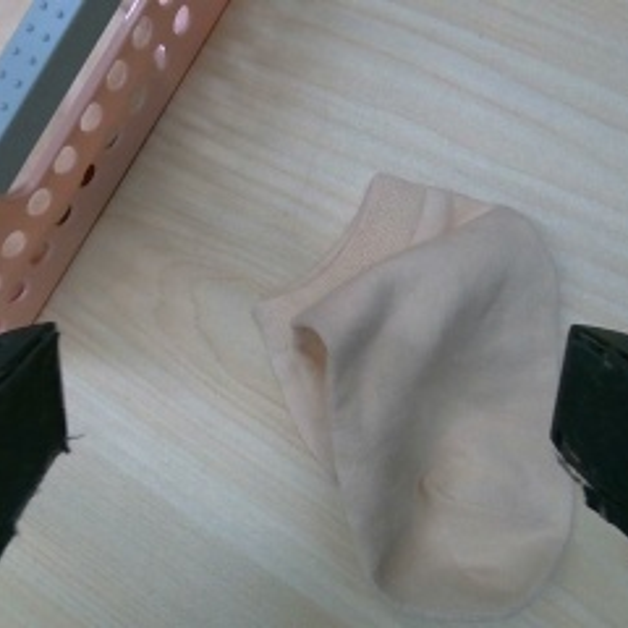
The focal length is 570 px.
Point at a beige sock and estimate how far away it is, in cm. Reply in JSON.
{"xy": [414, 346], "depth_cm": 15.5}
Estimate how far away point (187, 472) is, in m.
0.19
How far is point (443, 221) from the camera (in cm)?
18.6
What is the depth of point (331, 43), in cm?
20.0
